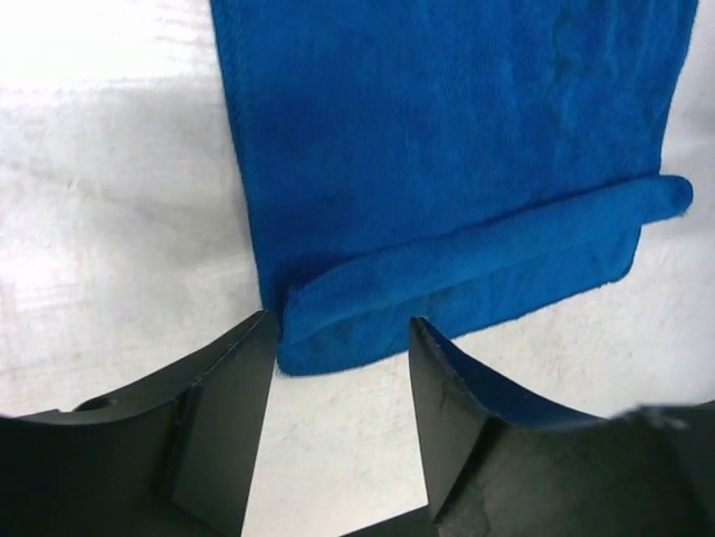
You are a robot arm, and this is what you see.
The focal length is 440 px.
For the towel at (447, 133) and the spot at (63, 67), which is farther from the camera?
The towel at (447, 133).
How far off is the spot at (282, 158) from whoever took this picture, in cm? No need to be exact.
20cm.
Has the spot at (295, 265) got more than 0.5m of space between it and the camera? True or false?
False.
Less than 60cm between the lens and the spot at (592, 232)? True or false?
True.
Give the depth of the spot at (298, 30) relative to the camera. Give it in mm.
184mm.
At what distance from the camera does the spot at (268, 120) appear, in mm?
192mm.
